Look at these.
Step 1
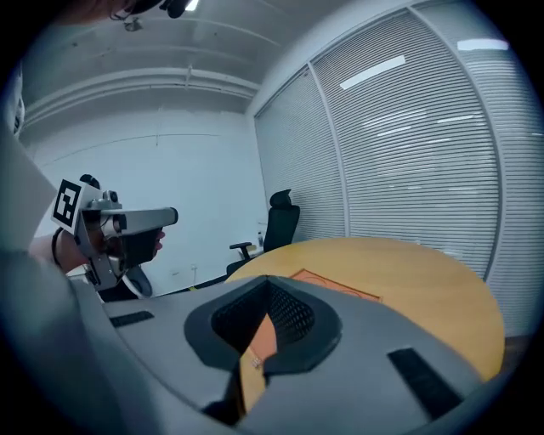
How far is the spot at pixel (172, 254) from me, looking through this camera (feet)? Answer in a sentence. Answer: The spot at pixel (172, 254) lies at roughly 4.6 ft from the camera.
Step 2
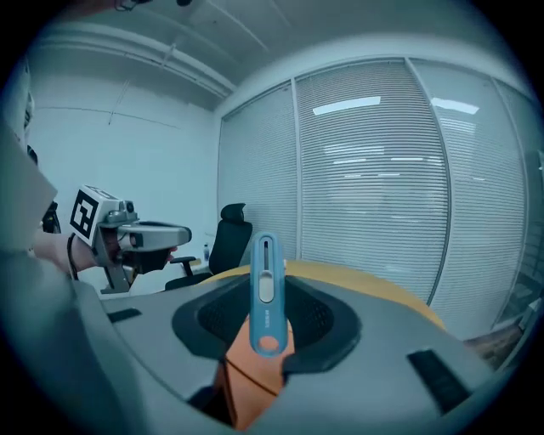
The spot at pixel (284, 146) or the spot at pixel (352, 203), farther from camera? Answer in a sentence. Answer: For the spot at pixel (284, 146) versus the spot at pixel (352, 203), the deeper object is the spot at pixel (284, 146).
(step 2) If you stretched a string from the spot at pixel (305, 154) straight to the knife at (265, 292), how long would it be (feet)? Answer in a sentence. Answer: The Euclidean distance from the spot at pixel (305, 154) to the knife at (265, 292) measures 3.5 ft.
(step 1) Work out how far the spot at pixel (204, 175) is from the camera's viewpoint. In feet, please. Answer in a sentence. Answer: The image puts the spot at pixel (204, 175) at a depth of 5.3 ft.
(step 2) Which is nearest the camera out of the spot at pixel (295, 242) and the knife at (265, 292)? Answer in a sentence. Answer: Of the two, the spot at pixel (295, 242) and the knife at (265, 292), the one nearest the camera is the knife at (265, 292).
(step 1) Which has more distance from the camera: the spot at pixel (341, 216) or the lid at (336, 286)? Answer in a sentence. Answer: Between the lid at (336, 286) and the spot at pixel (341, 216), the object deeper in the scene is the spot at pixel (341, 216).
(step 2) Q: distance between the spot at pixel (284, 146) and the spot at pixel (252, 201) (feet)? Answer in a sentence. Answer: Measured in 3D, the distance from the spot at pixel (284, 146) to the spot at pixel (252, 201) is 2.0 ft.
